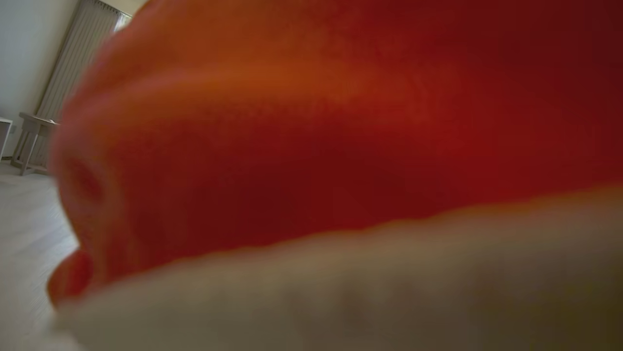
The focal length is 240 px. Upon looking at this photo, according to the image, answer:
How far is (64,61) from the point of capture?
2.459m

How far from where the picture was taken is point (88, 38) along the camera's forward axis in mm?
2535

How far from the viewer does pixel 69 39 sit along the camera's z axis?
8.083 ft

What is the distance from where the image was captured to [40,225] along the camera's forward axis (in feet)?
4.403

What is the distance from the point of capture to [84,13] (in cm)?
250.6

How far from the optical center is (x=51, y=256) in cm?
112.0

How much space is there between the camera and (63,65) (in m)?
2.455

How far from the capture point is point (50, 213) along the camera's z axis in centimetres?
152.9

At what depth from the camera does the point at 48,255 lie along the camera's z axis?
112.1 centimetres
